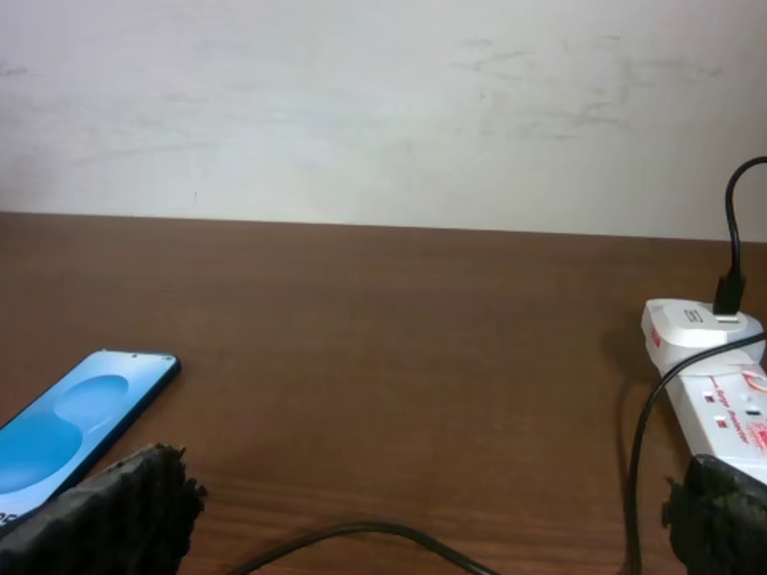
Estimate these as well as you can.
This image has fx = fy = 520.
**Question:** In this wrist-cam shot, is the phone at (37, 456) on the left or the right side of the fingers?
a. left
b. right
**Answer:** a. left

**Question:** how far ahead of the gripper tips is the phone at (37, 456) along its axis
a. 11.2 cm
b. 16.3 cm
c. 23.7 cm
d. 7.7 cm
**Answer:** b. 16.3 cm

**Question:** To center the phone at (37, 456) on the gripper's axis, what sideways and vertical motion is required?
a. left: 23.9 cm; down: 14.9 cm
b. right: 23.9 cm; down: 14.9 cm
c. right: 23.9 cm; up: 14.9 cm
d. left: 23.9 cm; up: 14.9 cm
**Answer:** a. left: 23.9 cm; down: 14.9 cm

